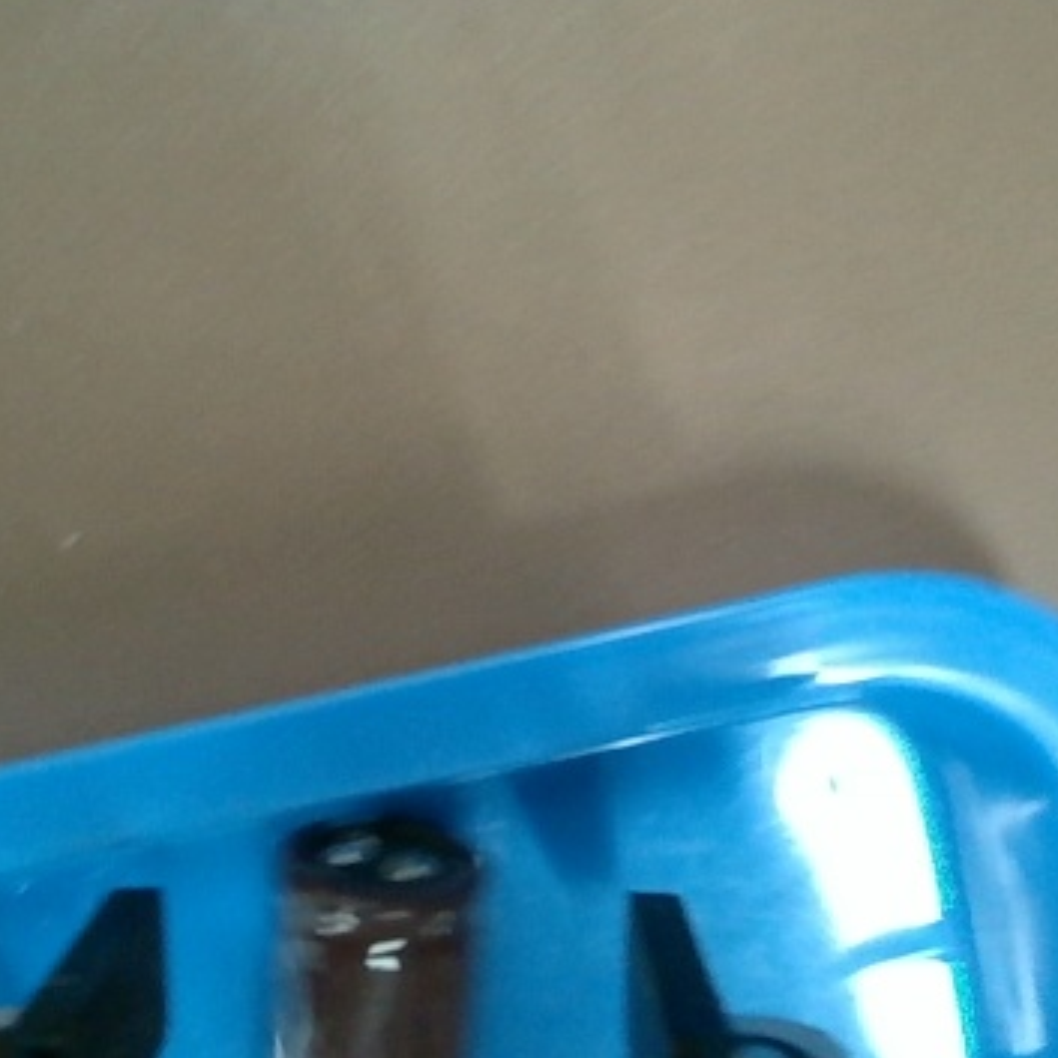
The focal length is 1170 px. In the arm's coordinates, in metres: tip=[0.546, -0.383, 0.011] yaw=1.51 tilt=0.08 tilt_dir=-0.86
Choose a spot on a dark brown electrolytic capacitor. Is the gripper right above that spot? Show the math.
Dark brown electrolytic capacitor: at (373, 1044)
Spot straight below the gripper: (392, 985)
Error right in the image: about -0.002 m
Error up in the image: about -0.003 m
Image right, in the arm's axes = (cos(yaw), sin(yaw)) = (cos(1.51), sin(1.51)) = (0.061, 0.998)
Image up, in the arm's axes = (-sin(yaw), cos(yaw)) = (-0.998, 0.061)
Move = error right * image right + error up * image up = -0.002 * (0.061, 0.998) + (-0.003) * (-0.998, 0.061) = (0.003, -0.002) m
Target = tip + move = (0.546, -0.383) + (0.003, -0.002) = (0.549, -0.385) m
Length of the move = sqrt(0.003^2 + (-0.002)^2) = 0.004 m
Lined up (within 0.02 m)? 0.004 < 0.02, so yes
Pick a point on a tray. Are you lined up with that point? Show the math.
Tray: at (696, 666)
Spot straight below the gripper: (392, 985)
Error right in the image: about 0.040 m
Error up in the image: about 0.051 m
Image right, in the arm's axes = (cos(yaw), sin(yaw)) = (cos(1.51), sin(1.51)) = (0.061, 0.998)
Image up, in the arm's axes = (-sin(yaw), cos(yaw)) = (-0.998, 0.061)
Move = error right * image right + error up * image up = 0.040 * (0.061, 0.998) + 0.051 * (-0.998, 0.061) = (-0.048, 0.043) m
Target = tip + move = (0.546, -0.383) + (-0.048, 0.043) = (0.498, -0.340) m
Length of the move = sqrt((-0.048)^2 + 0.043^2) = 0.064 m
Lined up (within 0.02 m)? 0.064 >= 0.02, so no
